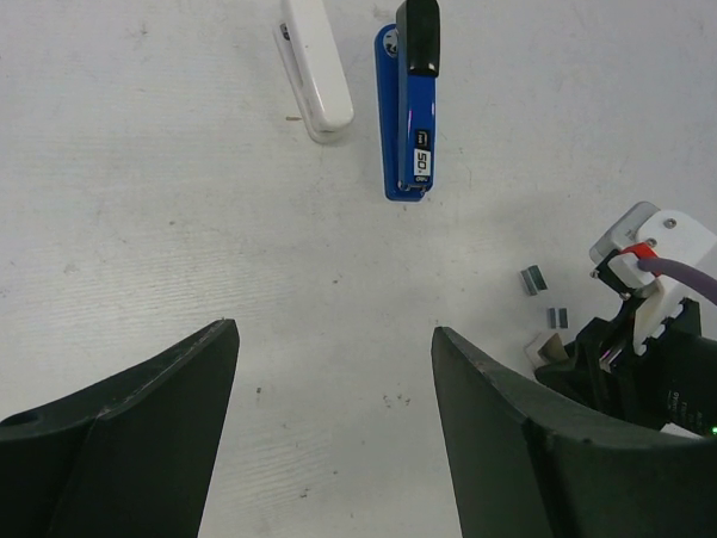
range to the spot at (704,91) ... 51.3cm.
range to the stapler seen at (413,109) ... 35.0cm.
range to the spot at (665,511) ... 4.4cm.
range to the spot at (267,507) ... 32.0cm.
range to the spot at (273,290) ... 34.4cm.
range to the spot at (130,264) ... 31.7cm.
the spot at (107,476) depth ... 7.1cm.
